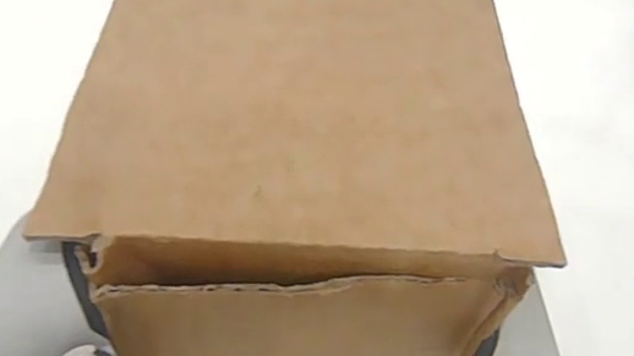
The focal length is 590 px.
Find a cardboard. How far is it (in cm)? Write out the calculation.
Pixel: (298, 171)
Edge pixels: (42, 191), (551, 209)
Size in the image = √((551 - 42)² + (209 - 191)²) = 509 px
Physical size ≈ 8.6 cm
Distance from the camera = focal length × physical size / size in the image = 590 × 8.6 / 509 = 10.0 cm
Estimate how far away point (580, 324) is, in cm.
19.0
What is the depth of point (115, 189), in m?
0.098
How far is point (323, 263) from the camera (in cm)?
9.5
